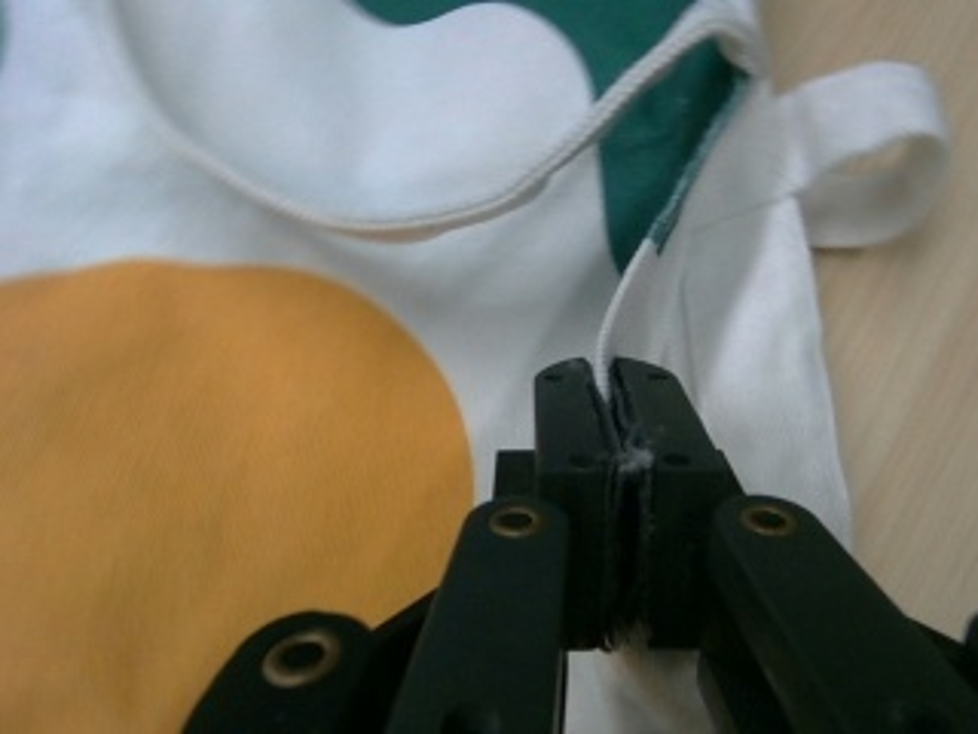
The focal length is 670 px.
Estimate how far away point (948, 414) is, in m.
0.133
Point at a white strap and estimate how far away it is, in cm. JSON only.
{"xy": [863, 123], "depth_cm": 13.8}
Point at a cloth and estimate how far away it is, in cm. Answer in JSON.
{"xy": [175, 405], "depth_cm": 15.8}
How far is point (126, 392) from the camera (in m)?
0.161
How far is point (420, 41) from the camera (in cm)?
19.0
